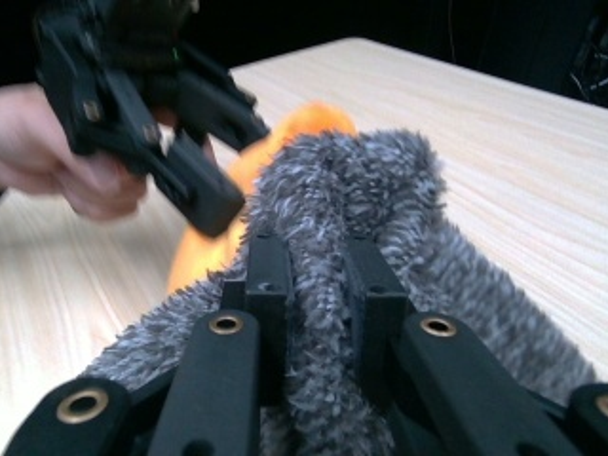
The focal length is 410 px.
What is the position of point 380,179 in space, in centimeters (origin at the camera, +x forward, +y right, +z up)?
(10.1, 1.8, 1.2)

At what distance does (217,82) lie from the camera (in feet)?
0.704

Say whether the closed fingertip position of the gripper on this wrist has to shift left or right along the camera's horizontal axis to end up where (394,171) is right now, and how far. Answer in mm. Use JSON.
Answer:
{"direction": "right", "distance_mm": 23}

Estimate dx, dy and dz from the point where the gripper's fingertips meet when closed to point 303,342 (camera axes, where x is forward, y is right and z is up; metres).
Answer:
(-0.033, 0.001, -0.016)

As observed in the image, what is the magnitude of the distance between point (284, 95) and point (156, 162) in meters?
0.391

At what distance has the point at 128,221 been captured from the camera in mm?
326

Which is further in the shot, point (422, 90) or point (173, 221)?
point (422, 90)

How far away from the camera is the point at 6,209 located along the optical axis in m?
0.341

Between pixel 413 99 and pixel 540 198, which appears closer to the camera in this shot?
pixel 540 198

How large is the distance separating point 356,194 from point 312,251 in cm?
2.2

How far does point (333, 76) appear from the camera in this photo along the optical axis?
1.849ft

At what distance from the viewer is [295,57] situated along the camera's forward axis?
2.073ft

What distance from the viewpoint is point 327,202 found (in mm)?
96

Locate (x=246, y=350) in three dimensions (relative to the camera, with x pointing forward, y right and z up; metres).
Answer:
(0.060, -0.009, -0.018)

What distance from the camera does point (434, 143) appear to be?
0.414m

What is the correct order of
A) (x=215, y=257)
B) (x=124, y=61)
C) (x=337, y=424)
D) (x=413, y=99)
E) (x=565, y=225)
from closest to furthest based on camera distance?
(x=337, y=424) < (x=215, y=257) < (x=124, y=61) < (x=565, y=225) < (x=413, y=99)

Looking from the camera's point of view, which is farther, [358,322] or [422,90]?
[422,90]

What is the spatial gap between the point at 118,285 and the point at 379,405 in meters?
0.237

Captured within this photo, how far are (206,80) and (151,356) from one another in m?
0.170

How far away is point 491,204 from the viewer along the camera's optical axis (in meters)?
0.336

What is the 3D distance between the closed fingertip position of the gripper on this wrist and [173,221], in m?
0.237

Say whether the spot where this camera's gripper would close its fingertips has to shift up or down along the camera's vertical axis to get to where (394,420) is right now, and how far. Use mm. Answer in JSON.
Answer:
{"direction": "down", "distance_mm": 26}

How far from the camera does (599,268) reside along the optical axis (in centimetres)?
28.1

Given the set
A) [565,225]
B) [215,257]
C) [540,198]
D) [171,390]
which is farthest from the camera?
[540,198]

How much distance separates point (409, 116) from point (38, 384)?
16.26 inches

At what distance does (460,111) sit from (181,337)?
1.508 feet

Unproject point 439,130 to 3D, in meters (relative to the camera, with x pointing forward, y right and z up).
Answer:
(0.435, 0.137, 0.100)
